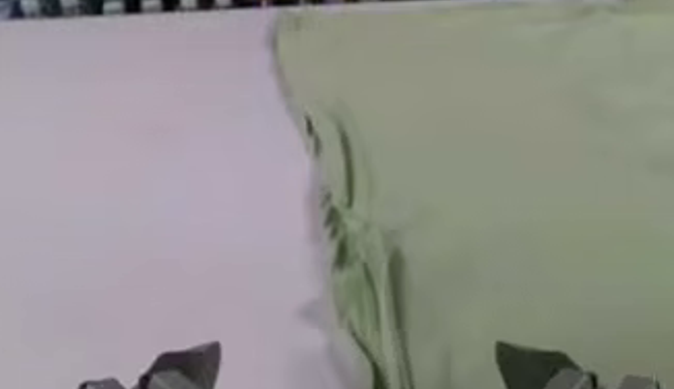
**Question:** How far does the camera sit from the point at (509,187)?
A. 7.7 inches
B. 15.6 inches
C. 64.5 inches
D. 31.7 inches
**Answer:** B

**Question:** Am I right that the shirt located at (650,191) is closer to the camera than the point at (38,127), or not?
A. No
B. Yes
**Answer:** B

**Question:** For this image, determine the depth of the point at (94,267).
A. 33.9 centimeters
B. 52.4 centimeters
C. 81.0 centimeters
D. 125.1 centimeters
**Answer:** A

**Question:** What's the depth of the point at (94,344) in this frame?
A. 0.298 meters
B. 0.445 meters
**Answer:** A

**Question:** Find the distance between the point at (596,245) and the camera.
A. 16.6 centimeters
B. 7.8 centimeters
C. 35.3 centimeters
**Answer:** C

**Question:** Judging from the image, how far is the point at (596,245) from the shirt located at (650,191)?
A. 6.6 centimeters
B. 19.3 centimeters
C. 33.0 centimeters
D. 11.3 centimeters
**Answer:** A

